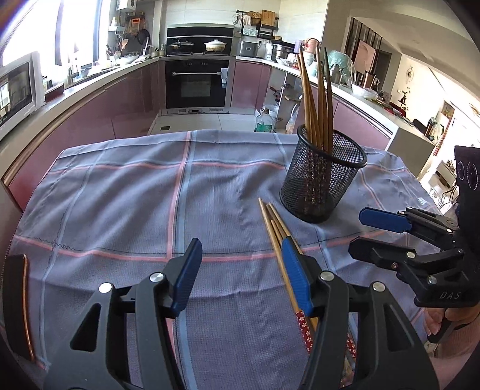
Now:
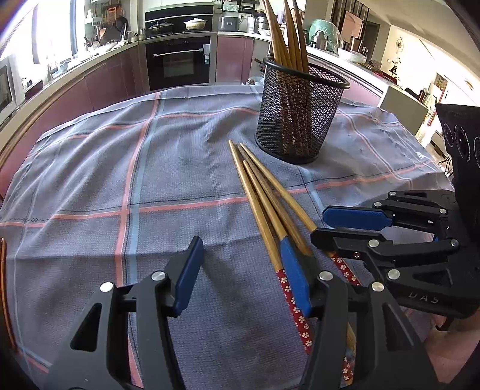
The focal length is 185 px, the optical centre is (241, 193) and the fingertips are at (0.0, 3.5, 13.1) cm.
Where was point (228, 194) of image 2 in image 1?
[259, 251]
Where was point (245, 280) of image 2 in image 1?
[271, 319]
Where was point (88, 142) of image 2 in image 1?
[122, 177]
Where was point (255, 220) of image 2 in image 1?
[280, 272]
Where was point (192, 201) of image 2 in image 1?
[230, 255]
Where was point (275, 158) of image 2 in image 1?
[296, 218]
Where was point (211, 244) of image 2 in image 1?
[247, 291]
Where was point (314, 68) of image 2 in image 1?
[337, 135]
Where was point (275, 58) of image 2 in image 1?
[307, 131]
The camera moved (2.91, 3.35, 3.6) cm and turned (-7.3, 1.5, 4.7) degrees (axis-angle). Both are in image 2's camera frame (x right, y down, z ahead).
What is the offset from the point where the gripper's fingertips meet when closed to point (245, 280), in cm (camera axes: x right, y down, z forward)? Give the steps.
Match in image 1: (271, 319)
Lens distortion: too large to triangulate
Estimated depth ≈ 11.4 cm
Right of the camera ≈ 0.2 cm
Down from the camera ≈ 5.8 cm
Offset = (right, down, depth) - fingertips = (0.2, 5.8, 11.4) - (0.0, 3.5, 13.1) = (0.2, 2.3, -1.7) cm
Would closing now pinch that exact spot? no
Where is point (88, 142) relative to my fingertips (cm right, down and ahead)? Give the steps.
Match in image 1: (122, 177)
Lens distortion: too large to triangulate
Estimated depth ≈ 18.2 cm
Right of the camera ≈ -21.1 cm
Down from the camera ≈ -7.1 cm
Offset = (right, down, depth) - fingertips = (-21.1, -7.1, 18.2) - (0.0, 3.5, 13.1) = (-21.1, -10.6, 5.1) cm
Would closing now pinch that exact spot? no
